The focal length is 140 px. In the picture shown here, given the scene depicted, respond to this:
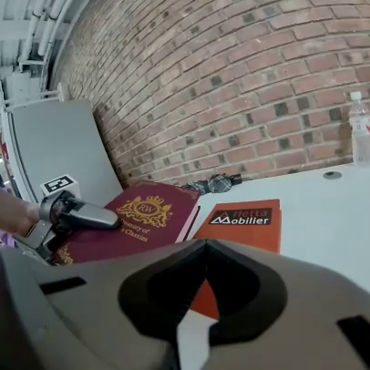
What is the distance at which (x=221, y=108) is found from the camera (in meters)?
0.45

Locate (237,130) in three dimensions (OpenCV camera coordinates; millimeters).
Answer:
(190, -203, 455)

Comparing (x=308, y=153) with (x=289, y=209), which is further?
(x=308, y=153)

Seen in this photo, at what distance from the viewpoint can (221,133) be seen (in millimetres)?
493

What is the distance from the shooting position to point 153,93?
0.57 meters

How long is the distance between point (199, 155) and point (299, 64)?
0.51 m

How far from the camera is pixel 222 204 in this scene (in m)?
0.36

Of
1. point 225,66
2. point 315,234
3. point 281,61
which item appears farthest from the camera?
point 225,66

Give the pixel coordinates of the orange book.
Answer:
(243,219)

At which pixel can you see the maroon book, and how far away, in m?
(141,218), 0.214 m

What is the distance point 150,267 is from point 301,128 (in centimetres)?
52.9

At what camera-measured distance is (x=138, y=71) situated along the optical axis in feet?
1.82

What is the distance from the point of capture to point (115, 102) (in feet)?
2.39

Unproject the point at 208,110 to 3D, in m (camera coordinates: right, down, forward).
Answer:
(0.084, -0.290, 0.478)

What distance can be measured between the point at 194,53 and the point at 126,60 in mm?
425

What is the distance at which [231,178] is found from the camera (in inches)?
20.15

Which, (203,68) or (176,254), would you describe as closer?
(176,254)

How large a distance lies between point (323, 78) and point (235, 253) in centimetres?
55.3

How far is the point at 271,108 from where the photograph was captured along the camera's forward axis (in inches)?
14.06
